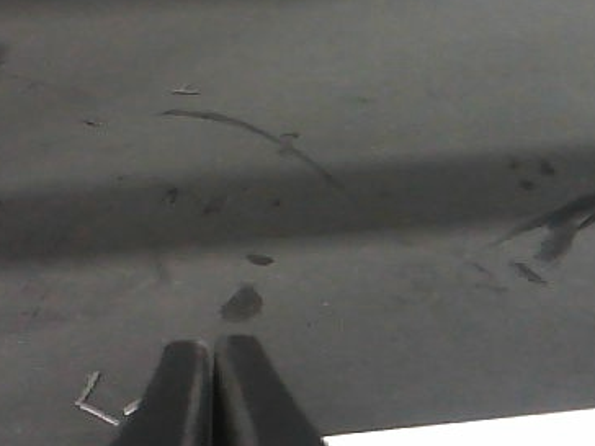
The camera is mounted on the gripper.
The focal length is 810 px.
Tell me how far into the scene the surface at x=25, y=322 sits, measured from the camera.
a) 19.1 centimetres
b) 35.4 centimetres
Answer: b
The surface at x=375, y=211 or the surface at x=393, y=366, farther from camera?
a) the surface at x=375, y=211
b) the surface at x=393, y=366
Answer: a
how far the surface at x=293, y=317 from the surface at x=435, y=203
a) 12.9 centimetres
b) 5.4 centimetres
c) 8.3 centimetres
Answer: a
